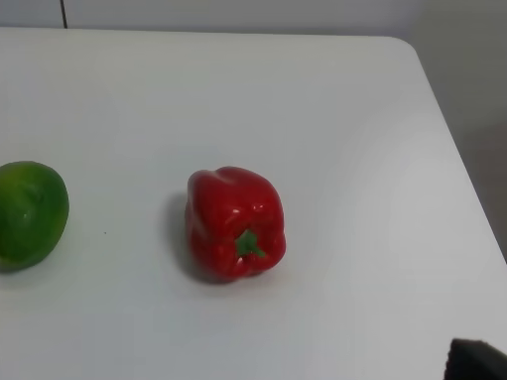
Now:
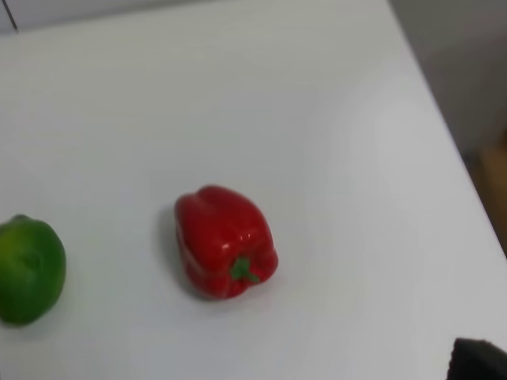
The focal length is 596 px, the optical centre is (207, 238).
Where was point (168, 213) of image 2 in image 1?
[178, 197]
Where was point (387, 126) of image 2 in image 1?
[409, 158]
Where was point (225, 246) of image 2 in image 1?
[236, 211]
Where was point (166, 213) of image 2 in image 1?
[176, 198]
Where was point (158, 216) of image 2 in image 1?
[169, 198]
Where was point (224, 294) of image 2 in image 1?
[227, 267]
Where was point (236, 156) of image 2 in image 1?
[257, 160]
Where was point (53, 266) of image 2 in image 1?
[55, 208]
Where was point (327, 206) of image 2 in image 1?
[343, 216]
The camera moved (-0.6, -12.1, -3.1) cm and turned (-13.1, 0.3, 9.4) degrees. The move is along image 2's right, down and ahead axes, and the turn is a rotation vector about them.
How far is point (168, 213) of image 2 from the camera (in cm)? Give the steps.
Match in image 1: (178, 197)
Lens distortion: small
Without the rotation = (178, 197) rotated by (13.1, -0.3, -9.4) degrees = (155, 62)
Shift in y = 62 − 213 = -151 px
Pixels from centre = 62 − 238 = -176 px
Depth = (focal length × move down − pixels from centre × move ahead) / shift = (596 × (-12.1) − (-176) × (-3.1)) / (-151) = (-7211.6 − 545.6) / (-151) = -7757.2 / (-151) = 51.4 cm
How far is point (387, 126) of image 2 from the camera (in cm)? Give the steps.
Match in image 1: (409, 158)
Lens distortion: small
Without the rotation = (409, 158) rotated by (13.1, -0.3, -9.4) degrees = (390, -22)
Shift in y = -22 − 126 = -148 px
Pixels from centre = -22 − 238 = -260 px
Depth = (focal length × move down − pixels from centre × move ahead) / shift = (596 × (-12.1) − (-260) × (-3.1)) / (-148) = (-7211.6 − 806) / (-148) = -8017.6 / (-148) = 54.2 cm
